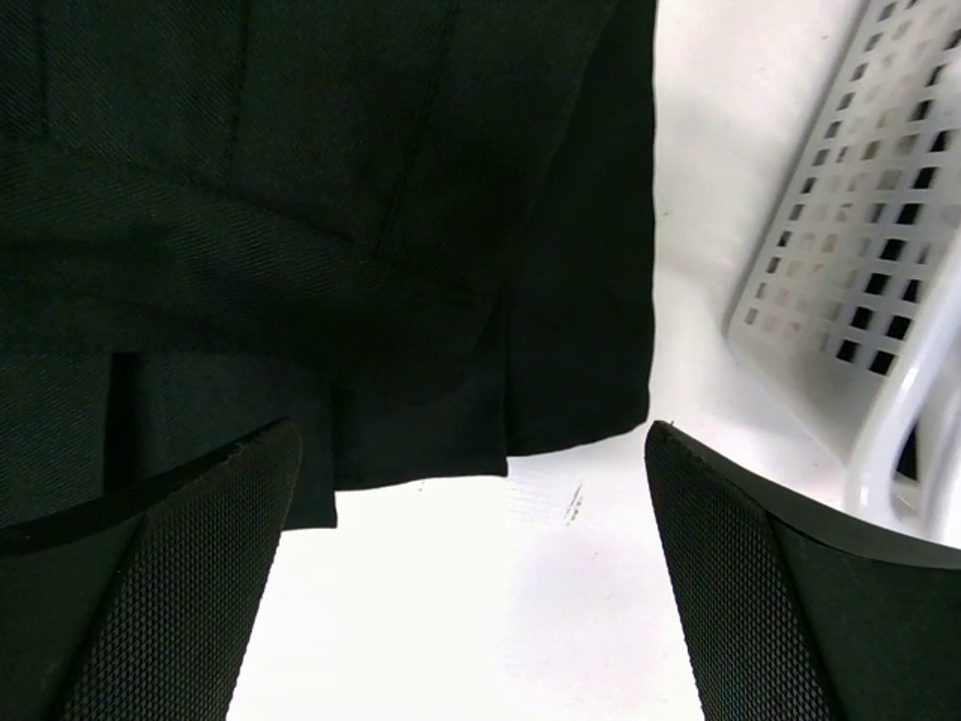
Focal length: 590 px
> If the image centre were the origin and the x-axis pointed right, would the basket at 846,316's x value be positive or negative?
positive
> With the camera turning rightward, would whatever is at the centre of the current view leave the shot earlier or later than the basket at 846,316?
earlier
